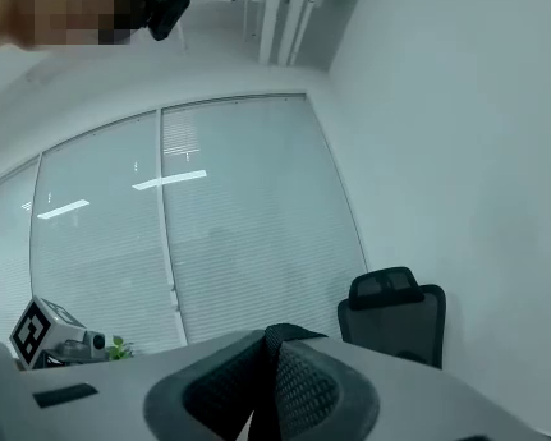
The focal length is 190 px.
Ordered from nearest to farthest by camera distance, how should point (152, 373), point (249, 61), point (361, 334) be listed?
point (152, 373) → point (361, 334) → point (249, 61)

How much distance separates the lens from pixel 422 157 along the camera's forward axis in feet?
2.49

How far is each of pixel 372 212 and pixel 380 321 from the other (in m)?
0.64

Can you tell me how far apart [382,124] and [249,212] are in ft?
3.09

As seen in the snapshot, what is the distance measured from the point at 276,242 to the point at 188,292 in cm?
54.7

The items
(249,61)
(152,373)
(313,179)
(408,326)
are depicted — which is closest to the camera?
(152,373)

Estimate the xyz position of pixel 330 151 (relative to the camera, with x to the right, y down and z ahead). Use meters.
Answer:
(0.387, -0.490, 1.305)

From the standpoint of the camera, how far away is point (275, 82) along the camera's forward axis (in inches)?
55.56

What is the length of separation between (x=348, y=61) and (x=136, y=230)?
186.4cm

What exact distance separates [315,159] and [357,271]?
78.0 cm

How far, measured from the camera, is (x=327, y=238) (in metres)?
1.13

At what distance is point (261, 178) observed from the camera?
45.68 inches

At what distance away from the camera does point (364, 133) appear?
3.953 feet

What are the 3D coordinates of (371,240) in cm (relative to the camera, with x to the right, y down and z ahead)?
(58.8, 12.1, 110.8)

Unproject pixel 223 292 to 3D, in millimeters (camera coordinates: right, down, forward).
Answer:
(-274, 372, 944)

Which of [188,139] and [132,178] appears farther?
[188,139]

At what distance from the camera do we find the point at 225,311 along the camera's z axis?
36.14 inches

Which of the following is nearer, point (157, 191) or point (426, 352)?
point (426, 352)

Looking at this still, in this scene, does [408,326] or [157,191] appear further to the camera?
[157,191]

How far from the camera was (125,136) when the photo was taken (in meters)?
1.09

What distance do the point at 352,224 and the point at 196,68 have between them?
1748mm

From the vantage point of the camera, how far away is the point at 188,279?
0.93 metres

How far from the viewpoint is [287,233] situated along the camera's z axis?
1092mm
